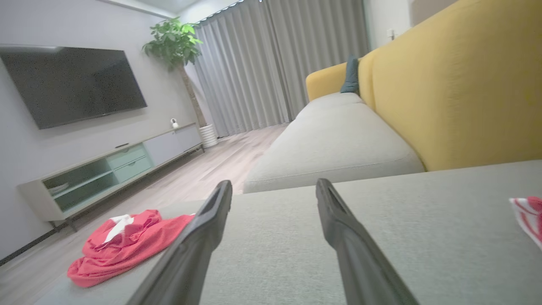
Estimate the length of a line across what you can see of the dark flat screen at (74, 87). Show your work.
Physical size ≈ 75.7 cm
Edge pixels: (66, 47), (81, 120)
Size in pixels = √((81 − 66)² + (120 − 47)²) = 75 px
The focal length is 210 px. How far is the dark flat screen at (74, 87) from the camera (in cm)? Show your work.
Depth = focal length × physical size ÷ size in pixels = 210 × 75.7 ÷ 75 = 212.0 cm
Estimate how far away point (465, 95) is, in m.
0.415
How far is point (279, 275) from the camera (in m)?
0.253
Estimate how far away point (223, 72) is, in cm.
383.7
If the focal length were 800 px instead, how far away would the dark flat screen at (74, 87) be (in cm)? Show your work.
Depth = focal length × physical size ÷ size in pixels = 800 × 75.7 ÷ 75 = 807.5 cm
